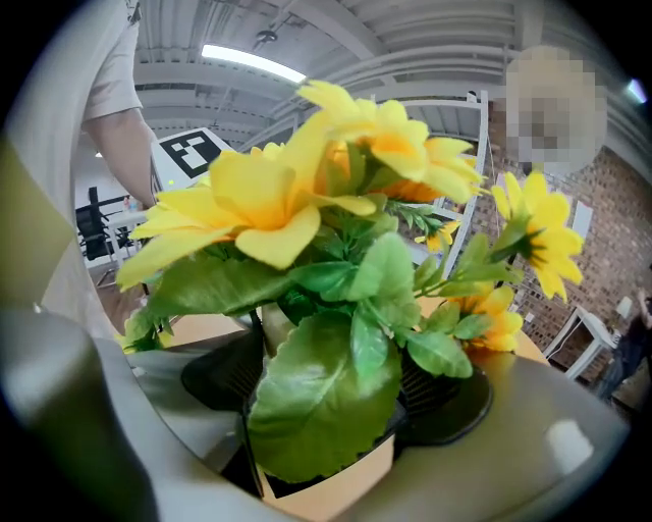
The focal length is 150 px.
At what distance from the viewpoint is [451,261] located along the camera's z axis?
94.2 cm
